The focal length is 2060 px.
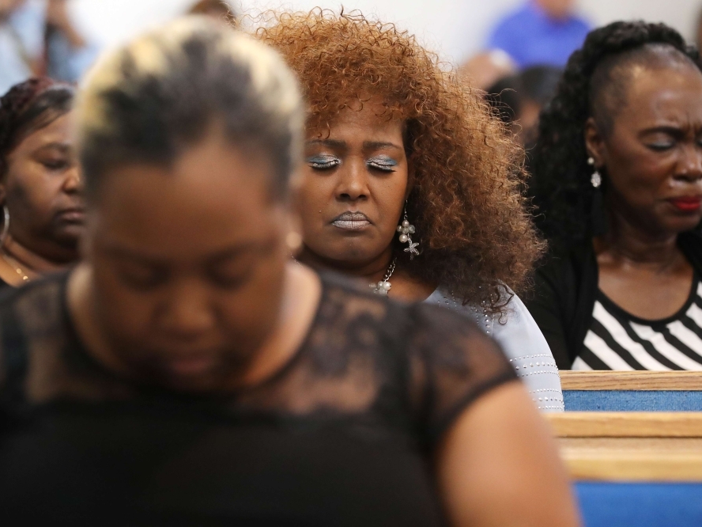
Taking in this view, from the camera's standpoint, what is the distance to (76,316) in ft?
7.19

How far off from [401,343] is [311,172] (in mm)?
2118

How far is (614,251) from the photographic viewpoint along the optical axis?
19.5ft

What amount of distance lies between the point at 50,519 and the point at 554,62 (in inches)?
338

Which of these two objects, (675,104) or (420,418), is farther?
(675,104)

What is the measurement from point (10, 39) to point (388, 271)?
465 cm

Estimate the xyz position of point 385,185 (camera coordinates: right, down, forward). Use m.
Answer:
(0.07, -0.16, 4.30)

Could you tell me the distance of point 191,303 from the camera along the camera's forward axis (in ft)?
6.44

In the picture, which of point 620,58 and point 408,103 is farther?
point 620,58

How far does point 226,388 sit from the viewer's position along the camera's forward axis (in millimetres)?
2128

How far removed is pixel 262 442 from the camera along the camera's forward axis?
2.08 meters

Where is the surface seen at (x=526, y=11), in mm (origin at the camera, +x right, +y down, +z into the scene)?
(903, -1292, 10550)

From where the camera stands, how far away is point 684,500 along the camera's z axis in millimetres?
2673

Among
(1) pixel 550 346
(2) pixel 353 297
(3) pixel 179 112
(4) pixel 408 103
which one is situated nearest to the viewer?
(3) pixel 179 112

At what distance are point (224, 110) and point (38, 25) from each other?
7218 mm

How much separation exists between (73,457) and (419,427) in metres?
0.36

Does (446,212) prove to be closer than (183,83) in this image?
No

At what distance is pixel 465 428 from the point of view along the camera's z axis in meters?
2.12

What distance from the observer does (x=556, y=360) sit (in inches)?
203

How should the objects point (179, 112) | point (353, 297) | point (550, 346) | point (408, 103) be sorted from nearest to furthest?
point (179, 112), point (353, 297), point (408, 103), point (550, 346)

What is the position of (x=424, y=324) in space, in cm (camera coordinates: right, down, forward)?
(8, 7, 222)

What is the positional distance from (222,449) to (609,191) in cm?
404

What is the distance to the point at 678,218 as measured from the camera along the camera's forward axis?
5.69 metres
